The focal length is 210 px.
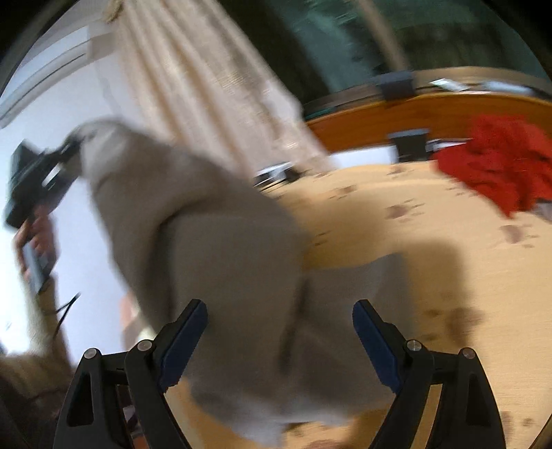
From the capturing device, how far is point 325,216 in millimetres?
373

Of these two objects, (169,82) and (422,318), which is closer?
(422,318)

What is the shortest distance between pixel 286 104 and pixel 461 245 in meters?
0.603

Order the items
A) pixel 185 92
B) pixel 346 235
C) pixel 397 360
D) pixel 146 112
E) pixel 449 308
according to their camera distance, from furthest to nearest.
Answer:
pixel 146 112 > pixel 185 92 > pixel 346 235 > pixel 449 308 > pixel 397 360

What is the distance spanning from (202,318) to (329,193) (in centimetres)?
39.7

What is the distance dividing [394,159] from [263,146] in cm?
46.9

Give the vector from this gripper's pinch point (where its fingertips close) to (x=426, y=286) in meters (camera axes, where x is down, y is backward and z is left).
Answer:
(0.007, -0.039, -0.143)

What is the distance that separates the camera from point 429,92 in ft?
0.924

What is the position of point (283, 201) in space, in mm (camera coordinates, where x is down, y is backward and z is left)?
(-101, -527, -11)

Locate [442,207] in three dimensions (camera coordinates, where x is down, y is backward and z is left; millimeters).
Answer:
(-51, -244, -243)

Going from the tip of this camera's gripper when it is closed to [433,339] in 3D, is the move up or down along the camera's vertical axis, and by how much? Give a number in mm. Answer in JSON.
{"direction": "down", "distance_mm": 43}

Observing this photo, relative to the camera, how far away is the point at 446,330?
123 millimetres

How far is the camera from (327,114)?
0.497 m

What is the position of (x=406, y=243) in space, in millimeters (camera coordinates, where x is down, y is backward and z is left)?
(2, -229, -158)

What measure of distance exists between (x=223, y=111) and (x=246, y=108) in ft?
0.768

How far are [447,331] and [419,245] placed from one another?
12.0 cm

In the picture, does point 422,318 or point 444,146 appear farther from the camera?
point 444,146

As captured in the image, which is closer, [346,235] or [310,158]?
[346,235]

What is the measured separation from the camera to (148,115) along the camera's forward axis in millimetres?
827

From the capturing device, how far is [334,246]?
0.291 metres

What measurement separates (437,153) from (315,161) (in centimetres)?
35.4

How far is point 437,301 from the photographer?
0.489 feet

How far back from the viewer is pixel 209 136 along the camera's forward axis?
0.744m

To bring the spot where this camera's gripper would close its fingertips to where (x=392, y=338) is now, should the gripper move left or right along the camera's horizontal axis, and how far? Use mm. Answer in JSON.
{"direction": "right", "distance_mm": 47}

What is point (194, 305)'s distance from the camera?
105mm

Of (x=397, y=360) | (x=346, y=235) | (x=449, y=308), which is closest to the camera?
(x=397, y=360)

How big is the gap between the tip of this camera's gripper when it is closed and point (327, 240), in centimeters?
19.8
